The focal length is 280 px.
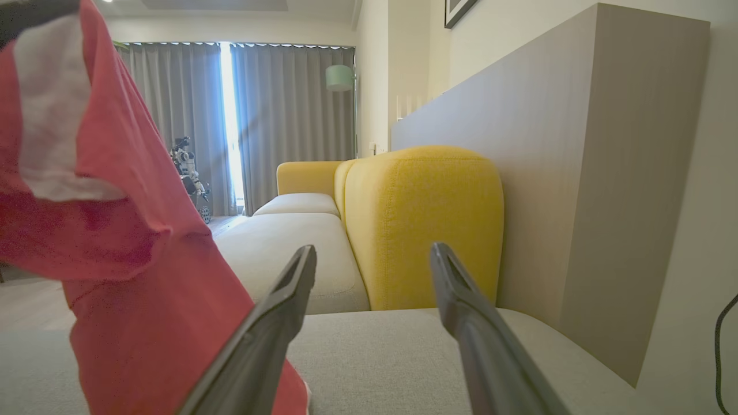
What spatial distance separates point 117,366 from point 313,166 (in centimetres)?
292.7

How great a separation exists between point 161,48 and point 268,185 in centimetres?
198.9

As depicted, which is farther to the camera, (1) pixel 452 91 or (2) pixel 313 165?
(2) pixel 313 165

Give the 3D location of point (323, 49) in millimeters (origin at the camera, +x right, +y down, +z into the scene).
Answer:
(-579, -2281, 3541)

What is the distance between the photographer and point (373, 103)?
2.40 meters

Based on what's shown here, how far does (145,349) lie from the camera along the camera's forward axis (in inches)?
5.84

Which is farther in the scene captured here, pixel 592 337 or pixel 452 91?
pixel 452 91

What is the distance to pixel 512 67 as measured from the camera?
648mm

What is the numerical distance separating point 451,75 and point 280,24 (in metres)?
2.88

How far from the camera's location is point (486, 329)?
7.1cm

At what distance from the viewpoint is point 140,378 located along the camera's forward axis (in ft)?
0.49

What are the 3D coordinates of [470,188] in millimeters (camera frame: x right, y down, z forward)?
(225, -93, 628)

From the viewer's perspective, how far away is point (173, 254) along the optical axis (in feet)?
0.52

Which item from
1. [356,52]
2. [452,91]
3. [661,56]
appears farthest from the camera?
[356,52]

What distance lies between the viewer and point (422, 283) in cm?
65.7

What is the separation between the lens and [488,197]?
2.093 ft

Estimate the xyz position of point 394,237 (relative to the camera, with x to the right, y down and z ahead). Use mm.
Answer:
(57, 17, 632)

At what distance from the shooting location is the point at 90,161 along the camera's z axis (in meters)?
0.12

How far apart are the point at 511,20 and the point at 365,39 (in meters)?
2.09

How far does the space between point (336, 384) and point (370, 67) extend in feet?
8.77

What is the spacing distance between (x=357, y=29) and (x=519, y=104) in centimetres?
348.4

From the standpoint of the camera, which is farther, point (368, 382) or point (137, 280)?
point (368, 382)

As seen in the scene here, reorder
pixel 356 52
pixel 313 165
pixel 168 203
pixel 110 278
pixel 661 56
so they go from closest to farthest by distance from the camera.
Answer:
pixel 110 278
pixel 168 203
pixel 661 56
pixel 313 165
pixel 356 52
